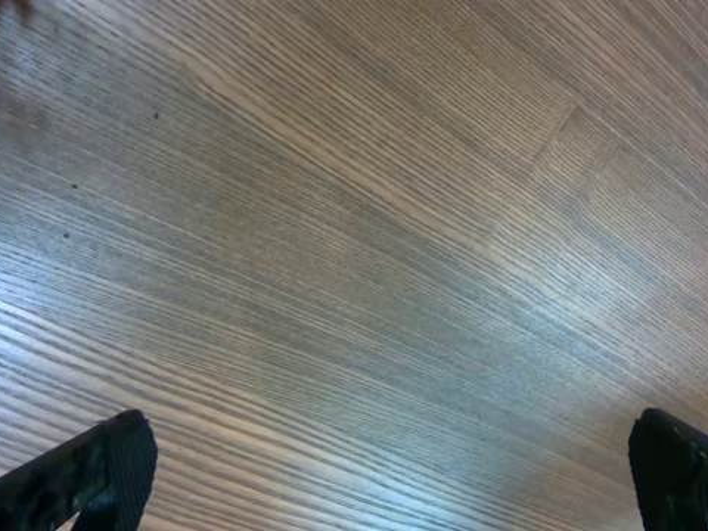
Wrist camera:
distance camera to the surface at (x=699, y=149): 10.3 inches.
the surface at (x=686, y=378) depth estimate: 12.6 inches.
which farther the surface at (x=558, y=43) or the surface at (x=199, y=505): The surface at (x=199, y=505).
